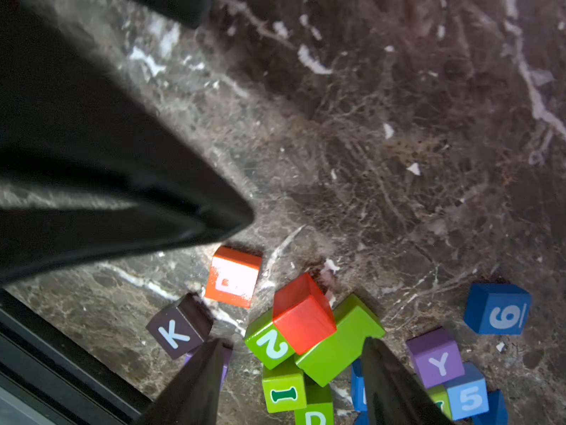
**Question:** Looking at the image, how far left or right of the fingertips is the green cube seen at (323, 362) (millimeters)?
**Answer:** Measured sideways from the fingers, the position of the green cube seen at (323, 362) is 23 millimeters to the right.

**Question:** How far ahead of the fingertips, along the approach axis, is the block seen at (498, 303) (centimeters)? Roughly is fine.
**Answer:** Ignoring sideways offset, the block seen at (498, 303) is ahead of the fingertips along the tool axis by 5 centimeters.

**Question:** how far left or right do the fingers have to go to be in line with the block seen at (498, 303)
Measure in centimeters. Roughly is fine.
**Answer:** For the fingers to line up with the block seen at (498, 303), the hand should shift 14 centimeters to the right.

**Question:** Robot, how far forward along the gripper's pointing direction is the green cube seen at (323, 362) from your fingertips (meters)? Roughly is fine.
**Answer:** Ignoring sideways offset, the green cube seen at (323, 362) is ahead of the fingertips along the tool axis by 0.04 meters.

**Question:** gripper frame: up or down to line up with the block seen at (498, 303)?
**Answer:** For pointing at the block seen at (498, 303), the required vertical shift in the gripper frame is down.

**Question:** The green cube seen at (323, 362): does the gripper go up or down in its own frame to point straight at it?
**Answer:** In the gripper's own frame, the vertical direction toward the green cube seen at (323, 362) is down.

